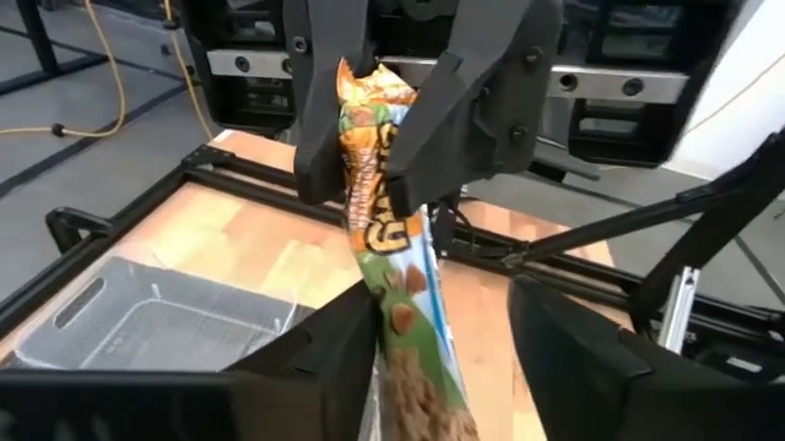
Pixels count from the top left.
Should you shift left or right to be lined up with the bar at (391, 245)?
Left.

